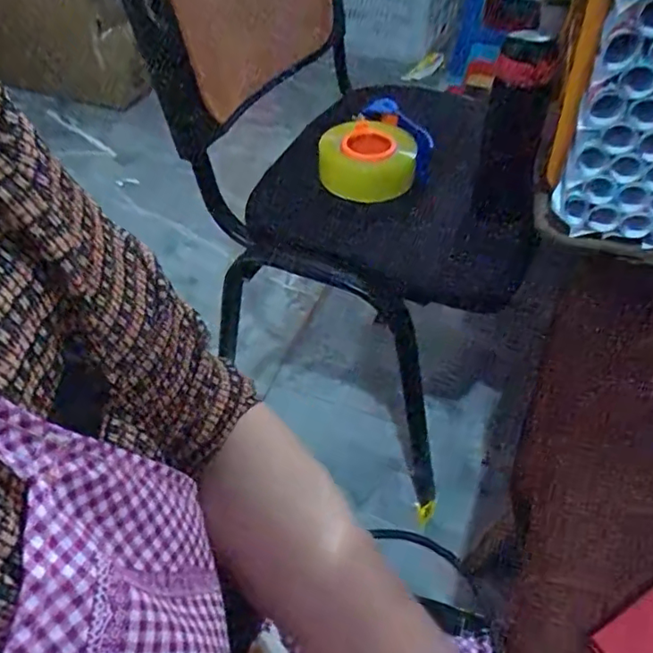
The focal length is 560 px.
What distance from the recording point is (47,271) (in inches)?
7.78

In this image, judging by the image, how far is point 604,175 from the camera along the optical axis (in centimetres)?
48.7

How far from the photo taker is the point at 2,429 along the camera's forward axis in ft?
0.57

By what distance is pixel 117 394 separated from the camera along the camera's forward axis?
0.24m

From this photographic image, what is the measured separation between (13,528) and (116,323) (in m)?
0.09

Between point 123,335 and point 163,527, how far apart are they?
8.1cm

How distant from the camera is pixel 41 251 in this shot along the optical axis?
194 millimetres

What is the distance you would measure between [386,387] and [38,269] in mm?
903

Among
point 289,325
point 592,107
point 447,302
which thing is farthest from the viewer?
point 289,325

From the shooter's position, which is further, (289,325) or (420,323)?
(289,325)

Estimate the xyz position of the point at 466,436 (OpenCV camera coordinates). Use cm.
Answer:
(24.5, 19.2, 97.8)

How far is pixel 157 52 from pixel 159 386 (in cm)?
53.5

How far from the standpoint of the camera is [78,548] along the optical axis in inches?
7.22

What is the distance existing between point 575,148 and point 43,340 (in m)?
0.46

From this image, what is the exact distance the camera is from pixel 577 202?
1.706 ft

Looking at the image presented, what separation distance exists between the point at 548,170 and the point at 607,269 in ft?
0.45

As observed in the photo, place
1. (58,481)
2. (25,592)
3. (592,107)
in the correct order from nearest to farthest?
1. (25,592)
2. (58,481)
3. (592,107)

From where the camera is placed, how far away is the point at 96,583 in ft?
0.59

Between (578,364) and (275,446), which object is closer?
(275,446)

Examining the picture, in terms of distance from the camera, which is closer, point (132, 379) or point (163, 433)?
point (132, 379)

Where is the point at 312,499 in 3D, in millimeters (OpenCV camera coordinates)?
(-7, 90, 289)

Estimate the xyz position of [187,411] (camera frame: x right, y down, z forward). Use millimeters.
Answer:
(-71, 44, 287)

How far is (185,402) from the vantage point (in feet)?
0.94
